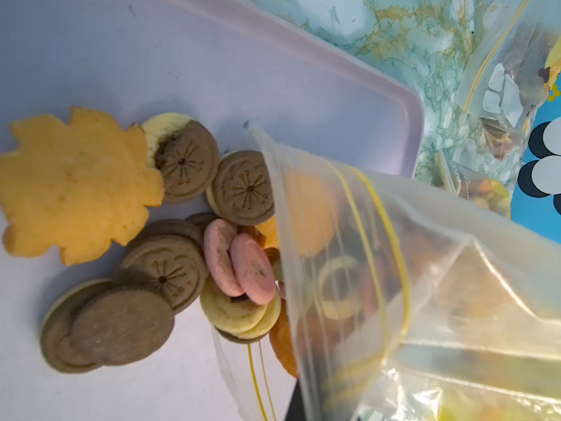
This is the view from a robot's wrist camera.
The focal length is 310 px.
What distance separates the spot at pixel 370,92 from the camera, in millimetres? Just the number.
Answer: 207
Hey, which is nearer the camera, the spot at pixel 510,144 or the spot at pixel 432,19?
Answer: spot at pixel 432,19
Which one is more in the foreground, the spot at pixel 242,366 or the spot at pixel 208,266?
Answer: spot at pixel 208,266
